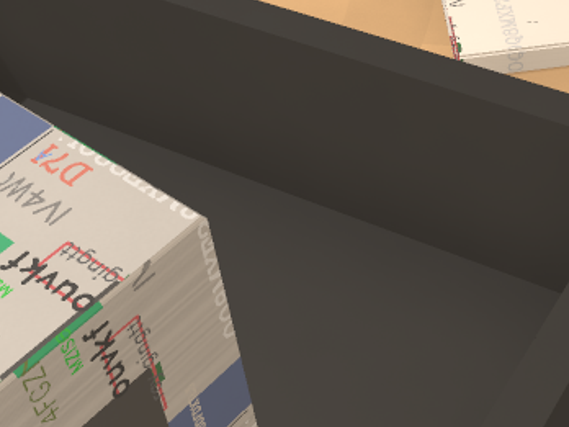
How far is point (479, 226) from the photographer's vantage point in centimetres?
42.1

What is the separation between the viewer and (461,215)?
1.387ft

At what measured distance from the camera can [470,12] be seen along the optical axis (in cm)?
51.4

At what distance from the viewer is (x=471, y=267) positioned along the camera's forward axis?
43.4cm

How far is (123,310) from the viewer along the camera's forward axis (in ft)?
0.81

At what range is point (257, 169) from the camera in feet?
1.54

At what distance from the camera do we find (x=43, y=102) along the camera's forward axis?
0.52 m

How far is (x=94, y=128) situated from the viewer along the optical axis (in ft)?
1.66
